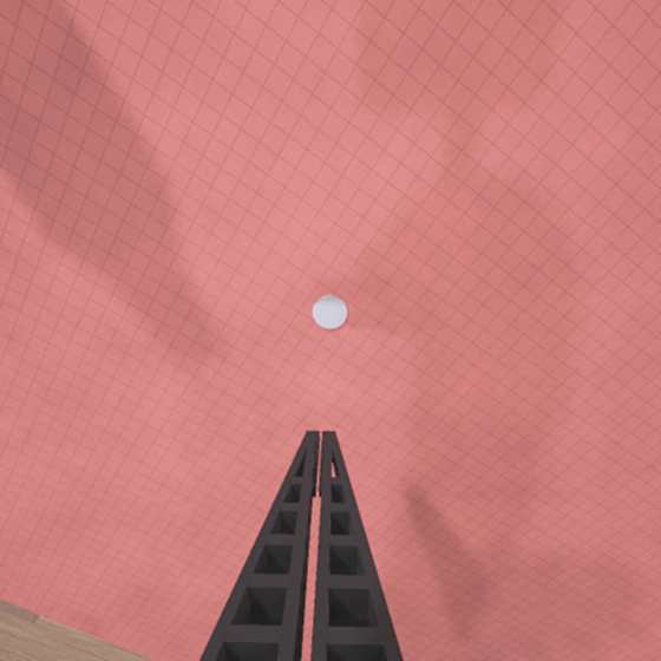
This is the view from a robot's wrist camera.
Straight-line distance, the coin seen at (329, 312) to the surface at (375, 58): 11.1cm.
Going straight from the surface at (476, 408) to the surface at (602, 562) covers 16.2cm.
distance from the surface at (587, 452) to the surface at (155, 269) is roughly 26.7cm
The range from the camera to the surface at (155, 269) is 18.6cm.
